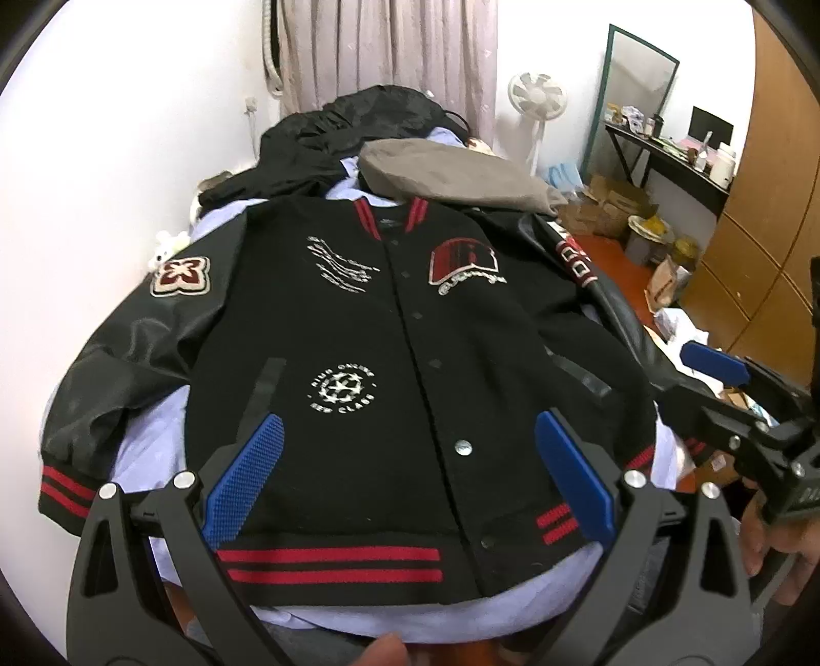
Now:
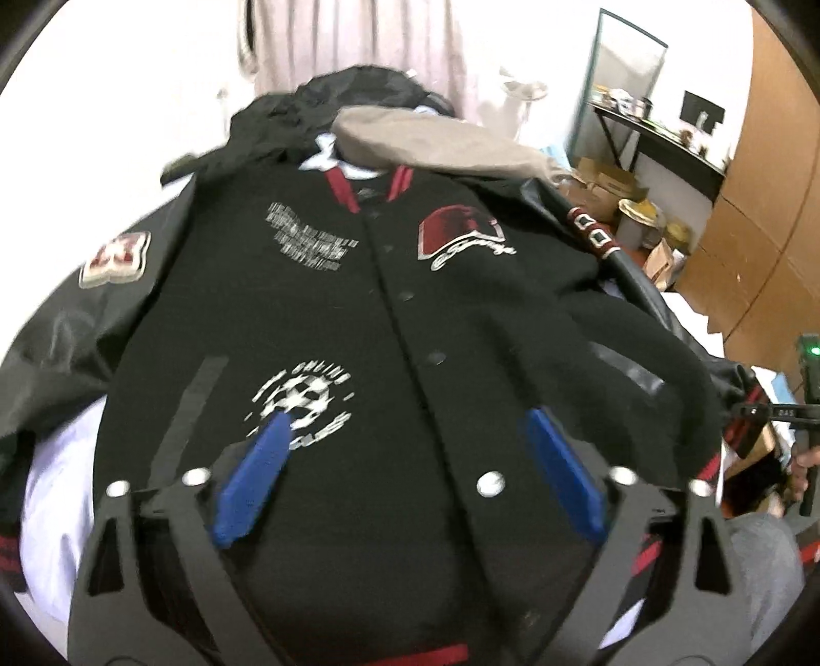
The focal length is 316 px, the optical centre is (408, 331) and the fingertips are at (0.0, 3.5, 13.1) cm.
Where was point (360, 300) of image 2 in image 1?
[381, 318]
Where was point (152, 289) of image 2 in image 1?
[222, 304]
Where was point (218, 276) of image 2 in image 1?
[273, 296]
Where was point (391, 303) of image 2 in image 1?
[405, 321]
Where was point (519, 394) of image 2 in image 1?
[494, 391]
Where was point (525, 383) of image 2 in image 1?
[498, 384]
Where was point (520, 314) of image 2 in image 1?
[504, 333]
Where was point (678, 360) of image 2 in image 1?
[629, 373]
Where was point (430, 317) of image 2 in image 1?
[434, 333]
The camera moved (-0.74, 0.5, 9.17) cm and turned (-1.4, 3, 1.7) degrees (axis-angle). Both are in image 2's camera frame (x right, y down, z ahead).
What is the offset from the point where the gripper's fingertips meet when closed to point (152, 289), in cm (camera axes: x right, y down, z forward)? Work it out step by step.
In image 1: (222, 304)
Lens distortion: too large to triangulate
Estimated depth ≈ 20.2 cm
Right of the camera ≈ -21.9 cm
Down from the camera ≈ -3.6 cm
Offset = (right, down, depth) − fingertips = (-21.9, -3.6, 20.2) − (0.0, 3.5, 13.1) = (-21.9, -7.1, 7.1) cm
Between the fingers? no
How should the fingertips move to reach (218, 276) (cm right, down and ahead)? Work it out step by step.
In image 1: (273, 296)
Lens distortion: too large to triangulate
Estimated depth ≈ 23.9 cm
Right of the camera ≈ -16.7 cm
Down from the camera ≈ -4.8 cm
Offset = (right, down, depth) − fingertips = (-16.7, -4.8, 23.9) − (0.0, 3.5, 13.1) = (-16.7, -8.3, 10.8) cm
Between the fingers? no
